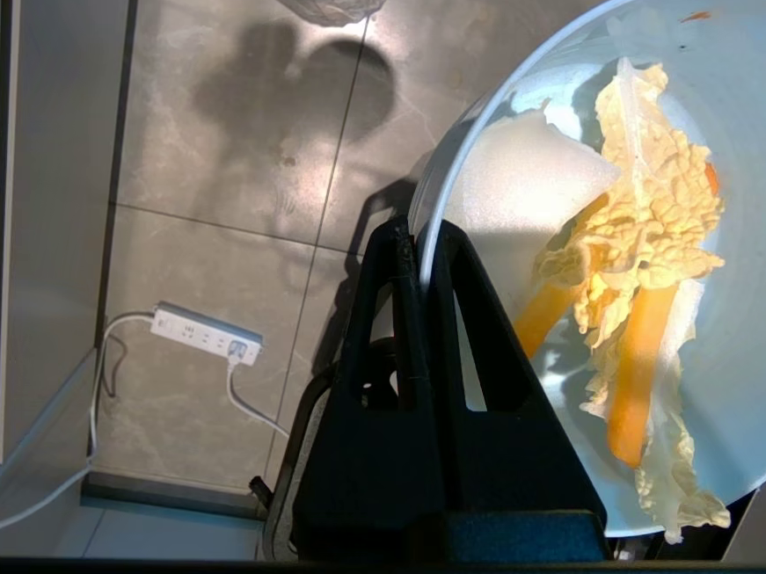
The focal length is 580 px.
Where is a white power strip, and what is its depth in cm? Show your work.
Location: (197, 330)
Edge pixels: (154, 315), (259, 352)
Size in pixels = √((259 - 154)² + (352 - 315)²) = 111 px
True size ≈ 21.5 cm
Depth = focal length × true size / size in pixels = 580 × 21.5 / 111 = 112.3 cm
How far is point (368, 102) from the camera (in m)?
1.023
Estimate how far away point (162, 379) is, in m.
1.202
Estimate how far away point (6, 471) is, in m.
0.754
